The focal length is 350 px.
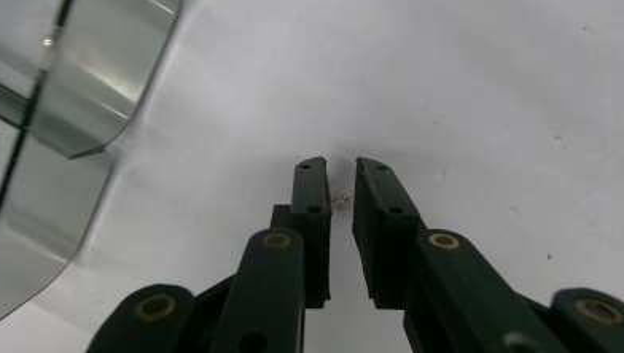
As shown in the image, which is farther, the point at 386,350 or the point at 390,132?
the point at 386,350

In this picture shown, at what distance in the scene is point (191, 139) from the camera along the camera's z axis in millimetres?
118

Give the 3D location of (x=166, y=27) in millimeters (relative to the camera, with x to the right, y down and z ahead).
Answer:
(-46, -47, 109)

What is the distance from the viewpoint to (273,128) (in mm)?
115

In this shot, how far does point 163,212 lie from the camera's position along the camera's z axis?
126 mm

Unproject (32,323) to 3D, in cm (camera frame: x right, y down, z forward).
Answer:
(-11.8, 6.2, 14.5)

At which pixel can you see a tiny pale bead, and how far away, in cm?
[343,199], 12.0 cm

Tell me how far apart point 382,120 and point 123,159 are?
3.60 inches

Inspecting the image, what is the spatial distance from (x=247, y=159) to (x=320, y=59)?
0.041 metres

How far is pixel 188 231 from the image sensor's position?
128 mm

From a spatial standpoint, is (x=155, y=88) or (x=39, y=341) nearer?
(x=155, y=88)

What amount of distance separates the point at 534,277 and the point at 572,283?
13mm

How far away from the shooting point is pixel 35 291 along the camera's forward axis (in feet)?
0.457

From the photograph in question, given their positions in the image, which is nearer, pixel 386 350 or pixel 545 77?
pixel 545 77

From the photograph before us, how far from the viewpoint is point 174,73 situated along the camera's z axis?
0.113 m

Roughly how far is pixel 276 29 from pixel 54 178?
0.097m

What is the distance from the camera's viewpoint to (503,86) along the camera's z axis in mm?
107

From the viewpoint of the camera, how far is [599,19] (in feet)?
0.328
